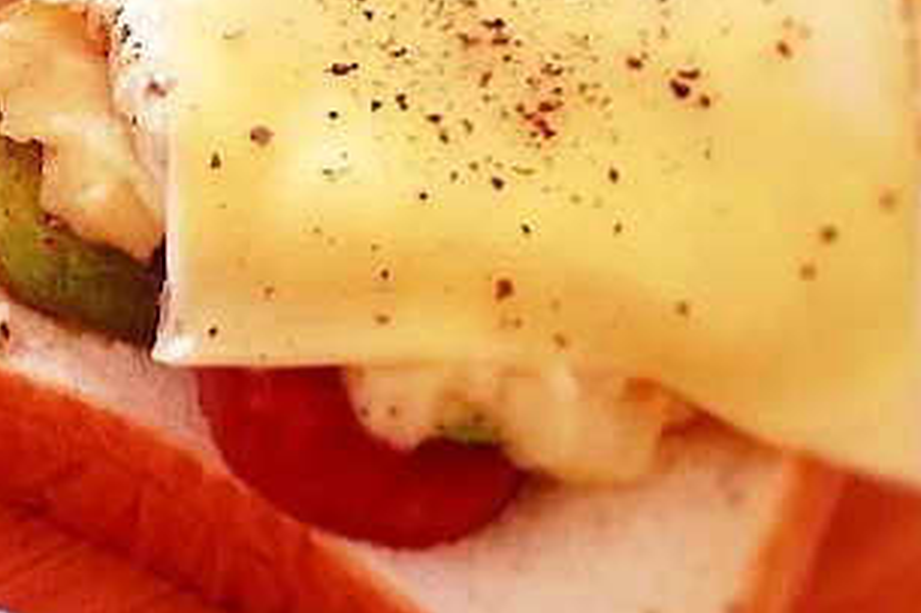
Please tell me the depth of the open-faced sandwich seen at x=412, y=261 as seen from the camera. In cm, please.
31.2 centimeters
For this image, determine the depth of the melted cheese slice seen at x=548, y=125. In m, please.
0.317 meters
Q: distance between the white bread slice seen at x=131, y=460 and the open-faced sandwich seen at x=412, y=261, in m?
0.044 meters
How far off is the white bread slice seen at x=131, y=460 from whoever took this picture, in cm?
34.0 centimeters
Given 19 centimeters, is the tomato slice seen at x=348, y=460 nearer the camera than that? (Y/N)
N
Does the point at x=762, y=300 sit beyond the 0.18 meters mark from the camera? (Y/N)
Y
